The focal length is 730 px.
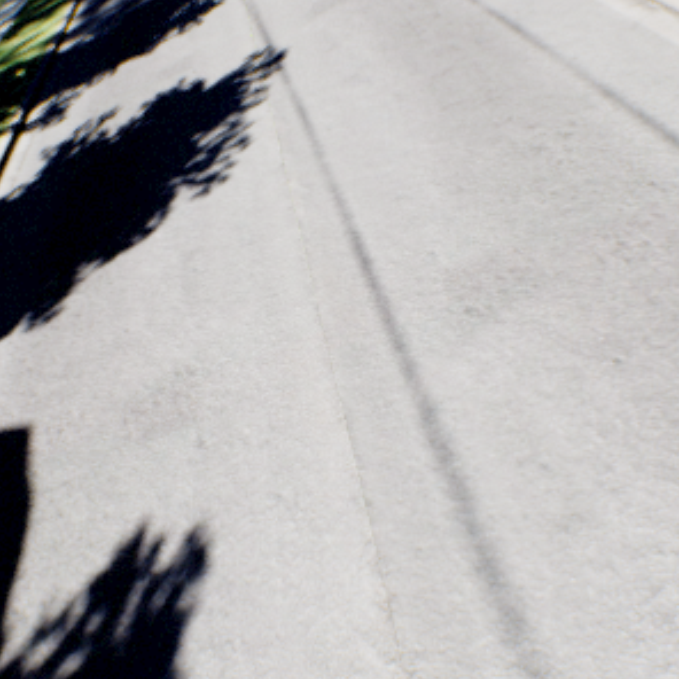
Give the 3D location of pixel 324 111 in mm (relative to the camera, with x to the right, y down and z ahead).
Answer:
(-194, -2771, 8683)

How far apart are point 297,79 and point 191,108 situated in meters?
1.66

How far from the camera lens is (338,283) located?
6147mm

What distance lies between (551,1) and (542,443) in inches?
260

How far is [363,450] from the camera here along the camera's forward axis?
4.79 meters

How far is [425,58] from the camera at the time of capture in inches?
347

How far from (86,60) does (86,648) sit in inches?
508

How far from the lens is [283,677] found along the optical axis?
390 centimetres

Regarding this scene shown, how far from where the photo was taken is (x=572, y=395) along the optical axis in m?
4.56

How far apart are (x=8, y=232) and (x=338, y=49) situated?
5108mm

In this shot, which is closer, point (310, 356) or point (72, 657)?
point (72, 657)

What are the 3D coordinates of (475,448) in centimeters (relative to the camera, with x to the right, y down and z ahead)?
(81, 64, 452)

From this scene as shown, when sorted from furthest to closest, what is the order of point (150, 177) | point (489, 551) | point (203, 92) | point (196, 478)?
point (203, 92), point (150, 177), point (196, 478), point (489, 551)

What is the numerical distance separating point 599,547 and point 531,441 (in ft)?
2.47

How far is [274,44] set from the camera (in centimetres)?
1104

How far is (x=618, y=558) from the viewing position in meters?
3.78

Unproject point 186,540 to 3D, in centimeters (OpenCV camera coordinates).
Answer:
(-99, 127, 474)

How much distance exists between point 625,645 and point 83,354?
197 inches

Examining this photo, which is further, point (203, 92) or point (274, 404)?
point (203, 92)

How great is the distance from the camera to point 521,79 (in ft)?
25.0

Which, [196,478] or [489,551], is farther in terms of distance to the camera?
[196,478]

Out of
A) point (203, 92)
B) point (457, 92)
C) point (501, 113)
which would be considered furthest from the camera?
point (203, 92)

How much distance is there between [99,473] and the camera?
5.46 metres
